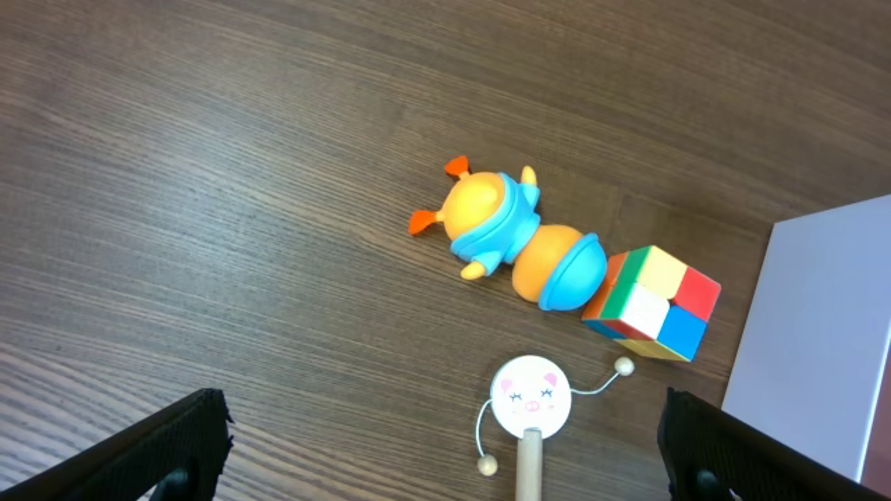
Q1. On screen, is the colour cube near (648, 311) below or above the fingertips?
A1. above

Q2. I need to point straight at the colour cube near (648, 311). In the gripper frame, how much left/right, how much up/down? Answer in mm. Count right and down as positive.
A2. (113, 69)

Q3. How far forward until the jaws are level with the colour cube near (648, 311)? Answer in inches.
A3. 5.6

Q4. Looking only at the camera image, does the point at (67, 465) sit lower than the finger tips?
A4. yes

